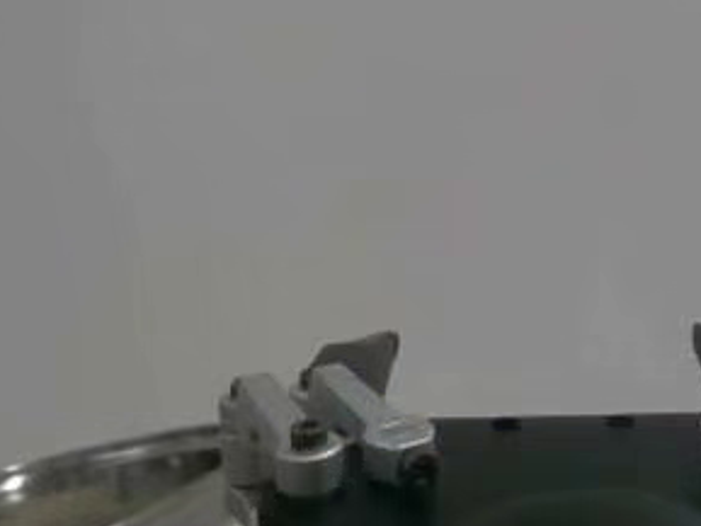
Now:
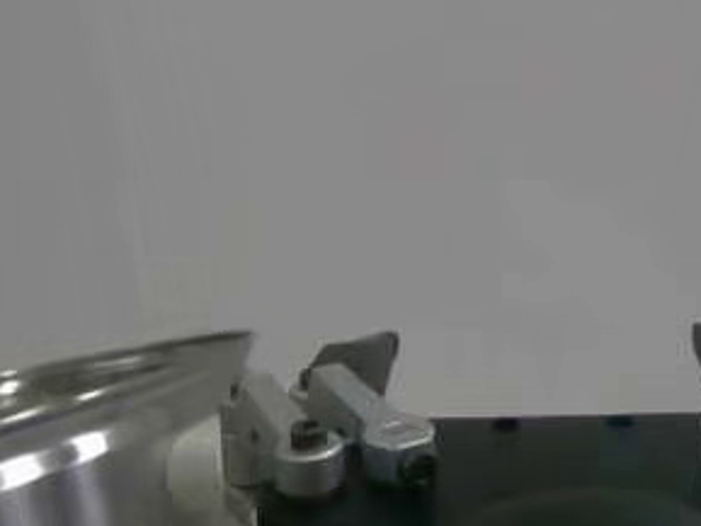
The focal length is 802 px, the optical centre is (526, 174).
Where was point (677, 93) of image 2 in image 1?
[680, 141]
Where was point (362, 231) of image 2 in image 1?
[369, 292]
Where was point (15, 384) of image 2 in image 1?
[21, 479]
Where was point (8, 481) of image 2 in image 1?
out of view
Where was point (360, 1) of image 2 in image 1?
[359, 62]
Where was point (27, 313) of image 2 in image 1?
[38, 386]
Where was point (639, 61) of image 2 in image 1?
[640, 111]
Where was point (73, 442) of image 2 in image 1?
out of view
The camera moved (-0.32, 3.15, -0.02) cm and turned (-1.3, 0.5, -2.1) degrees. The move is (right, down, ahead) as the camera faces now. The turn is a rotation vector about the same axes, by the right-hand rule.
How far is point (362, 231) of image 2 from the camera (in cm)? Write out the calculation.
Same point in image 1: (369, 292)
Lens distortion: small
Without the rotation = (369, 292) rotated by (1.3, -0.5, 2.1) degrees = (358, 268)
Disparity in y = 268 - 231 = 37 px
Pixels from centre = 268 - 174 = 94 px
Depth = (focal length * move down - pixels from centre * move ahead) / disparity = (802 * 3.15 - 94 * (-0.02)) / 37 = (2526.3 - (-1.88)) / 37 = 2528.18 / 37 = 68.3 cm
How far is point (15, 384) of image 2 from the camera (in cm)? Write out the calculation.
Same point in image 1: (21, 479)
Lens distortion: too large to triangulate
Depth by eye ≈ 43.2 cm
